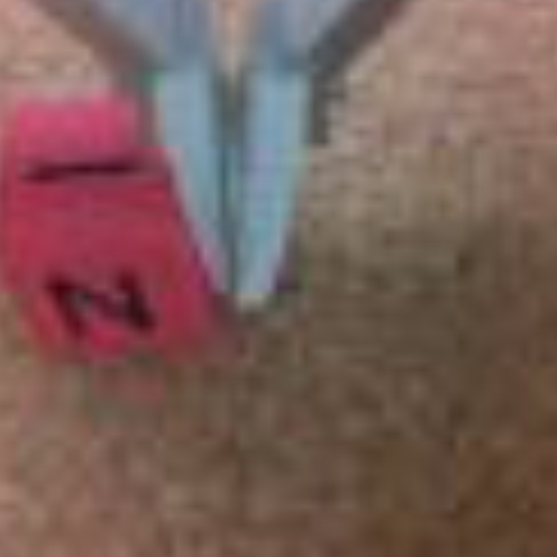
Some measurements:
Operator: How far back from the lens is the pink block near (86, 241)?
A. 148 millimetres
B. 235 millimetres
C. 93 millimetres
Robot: B. 235 millimetres
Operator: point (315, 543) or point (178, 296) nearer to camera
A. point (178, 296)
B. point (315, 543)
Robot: B. point (315, 543)
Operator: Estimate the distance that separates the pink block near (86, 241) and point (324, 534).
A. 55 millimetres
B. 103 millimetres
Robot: B. 103 millimetres
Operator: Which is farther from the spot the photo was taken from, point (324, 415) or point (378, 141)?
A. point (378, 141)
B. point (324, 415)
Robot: A. point (378, 141)
